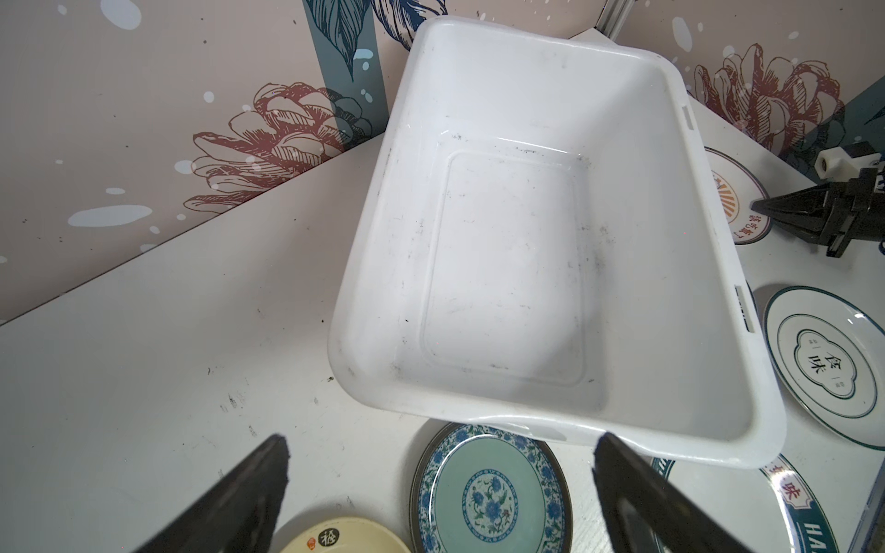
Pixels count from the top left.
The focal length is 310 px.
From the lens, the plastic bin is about 15.3 inches away.
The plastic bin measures 12.4 inches across.
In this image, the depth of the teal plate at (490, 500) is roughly 11.8 inches.
